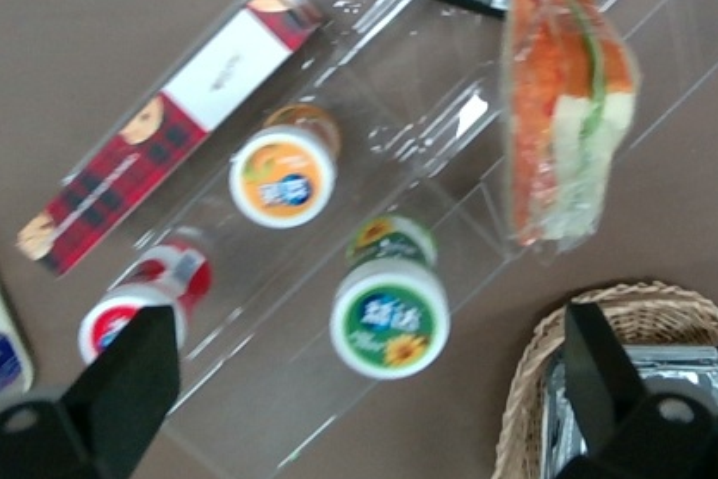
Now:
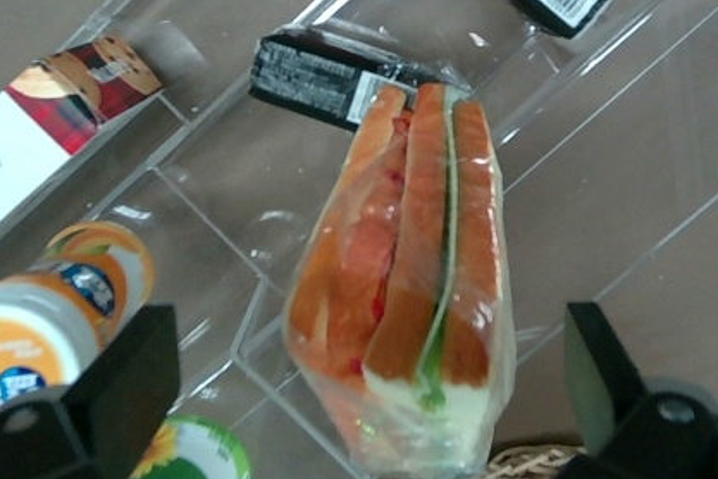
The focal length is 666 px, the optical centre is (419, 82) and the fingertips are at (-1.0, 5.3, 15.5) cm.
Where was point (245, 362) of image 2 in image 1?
[430, 182]
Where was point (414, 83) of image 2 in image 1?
out of view
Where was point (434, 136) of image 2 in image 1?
[563, 1]
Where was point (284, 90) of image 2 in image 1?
out of view
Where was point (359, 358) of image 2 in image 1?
[557, 93]
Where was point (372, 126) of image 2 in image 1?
[519, 3]
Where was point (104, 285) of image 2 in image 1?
[324, 134]
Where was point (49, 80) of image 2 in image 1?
out of view
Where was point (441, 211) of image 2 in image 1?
[580, 35]
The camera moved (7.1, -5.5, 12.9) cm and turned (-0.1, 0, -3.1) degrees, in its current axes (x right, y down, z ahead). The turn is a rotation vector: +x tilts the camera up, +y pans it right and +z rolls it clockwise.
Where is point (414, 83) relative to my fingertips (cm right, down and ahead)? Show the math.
In image 1: out of view, so can't triangulate
Estimated depth ≈ 24.9 cm
Right of the camera = (x - centre x) * depth / focal length = (414 - 419) * 24.9 / 666 = -0.2 cm
Down from the camera = (y - centre y) * depth / focal length = (83 - 82) * 24.9 / 666 = 0.0 cm
Offset = (right, down, depth) - fingertips = (-0.2, 0.0, 24.9) - (-1.0, 5.3, 15.5) = (0.8, -5.3, 9.4) cm
Between the fingers? no
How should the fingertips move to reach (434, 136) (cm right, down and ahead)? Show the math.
In image 1: (563, 1)
Lens distortion: small
With the camera's turn undone = (563, 1) rotated by (0.1, 0, 3.1) degrees = (567, 8)
Parallax in x = 567 - 434 = 133 px
Pixels from centre = 567 - 419 = 148 px
Depth = (focal length * move right - pixels from centre * move ahead) / parallax = (666 * 7.1 - 148 * 12.9) / 133 = (4728.6 - 1909.2) / 133 = 2819.4 / 133 = 21.2 cm
Right of the camera = (x - centre x) * depth / focal length = (434 - 419) * 21.2 / 666 = 0.5 cm
Down from the camera = (y - centre y) * depth / focal length = (136 - 82) * 21.2 / 666 = 1.7 cm
Offset = (right, down, depth) - fingertips = (0.5, 1.7, 21.2) - (-1.0, 5.3, 15.5) = (1.5, -3.6, 5.7) cm
Between the fingers? no
